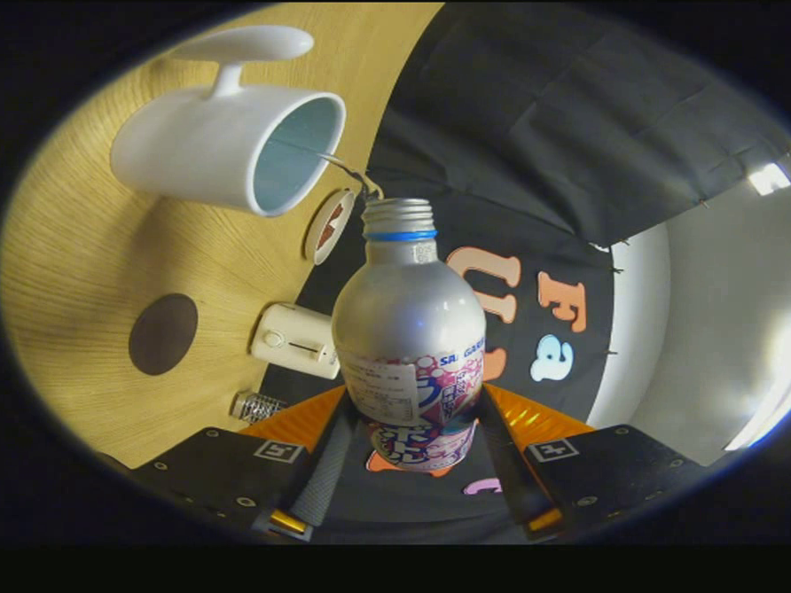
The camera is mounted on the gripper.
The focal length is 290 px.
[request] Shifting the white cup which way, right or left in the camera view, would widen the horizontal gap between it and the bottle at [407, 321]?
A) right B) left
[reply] B
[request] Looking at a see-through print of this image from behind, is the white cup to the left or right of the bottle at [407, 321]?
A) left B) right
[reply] B
